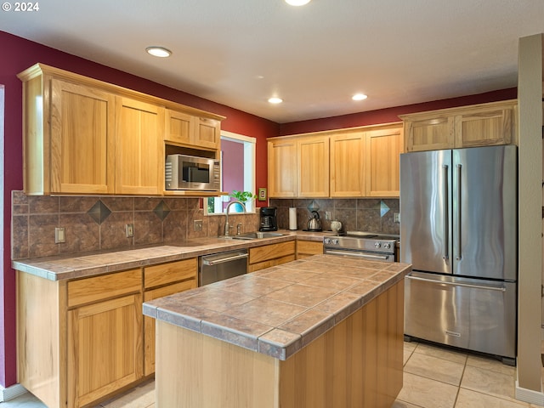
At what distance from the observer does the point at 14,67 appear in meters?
2.42

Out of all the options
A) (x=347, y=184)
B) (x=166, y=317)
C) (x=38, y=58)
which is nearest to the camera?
(x=166, y=317)

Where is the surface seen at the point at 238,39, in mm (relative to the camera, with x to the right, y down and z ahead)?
(-242, -1187, 2506)

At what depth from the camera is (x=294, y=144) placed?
15.5 feet

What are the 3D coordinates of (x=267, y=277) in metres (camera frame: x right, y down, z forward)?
(-0.03, 0.41, 1.92)

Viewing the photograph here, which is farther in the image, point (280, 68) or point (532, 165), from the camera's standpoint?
point (280, 68)

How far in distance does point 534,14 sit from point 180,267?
2.96 meters

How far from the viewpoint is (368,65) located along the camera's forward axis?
9.71ft

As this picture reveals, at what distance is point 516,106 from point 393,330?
2.39m

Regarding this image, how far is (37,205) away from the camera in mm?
2516

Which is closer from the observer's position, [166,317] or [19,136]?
[166,317]

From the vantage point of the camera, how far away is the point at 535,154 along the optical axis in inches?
92.1

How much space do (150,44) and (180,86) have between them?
928 mm

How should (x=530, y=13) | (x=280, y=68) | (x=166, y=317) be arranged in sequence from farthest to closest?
(x=280, y=68)
(x=530, y=13)
(x=166, y=317)

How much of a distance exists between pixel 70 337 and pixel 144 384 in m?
0.78

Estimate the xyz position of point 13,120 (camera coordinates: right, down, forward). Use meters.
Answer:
(-1.81, -0.59, 2.43)

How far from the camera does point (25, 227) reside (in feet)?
8.00

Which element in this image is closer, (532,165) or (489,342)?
(532,165)

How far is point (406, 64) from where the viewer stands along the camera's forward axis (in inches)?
116

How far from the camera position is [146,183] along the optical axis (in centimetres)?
292

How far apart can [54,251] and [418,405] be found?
2.83 metres

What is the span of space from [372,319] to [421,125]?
243 centimetres

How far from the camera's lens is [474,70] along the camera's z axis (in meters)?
3.06
